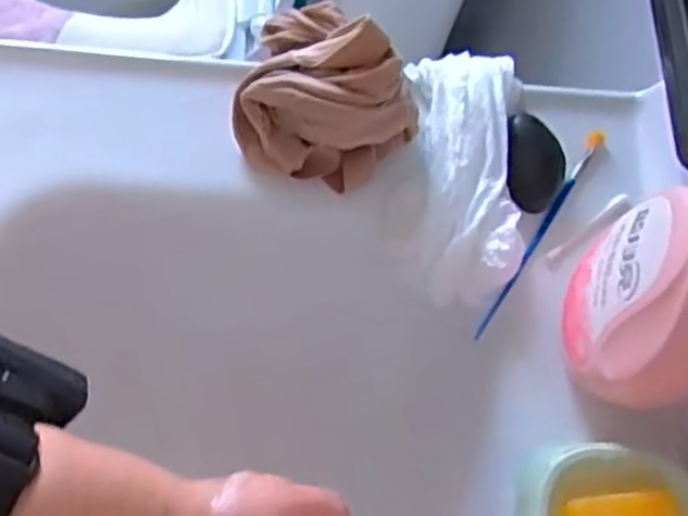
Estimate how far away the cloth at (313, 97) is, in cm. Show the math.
Edge pixels: (330, 4), (330, 189)
Real span ≈ 11.1 cm
Span in pixels = 189 - 4 = 185 px
Focal length ≈ 760 px
Distance from the camera = focal length * real span / span in pixels = 760 * 11.1 / 185 = 45.6 cm
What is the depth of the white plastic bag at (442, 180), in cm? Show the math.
Edge pixels: (451, 53), (460, 304)
Real span ≈ 15.8 cm
Span in pixels = sqrt((460 - 451)^2 + (304 - 53)^2) = 251 px
Distance from the camera = focal length * real span / span in pixels = 760 * 15.8 / 251 = 47.8 cm
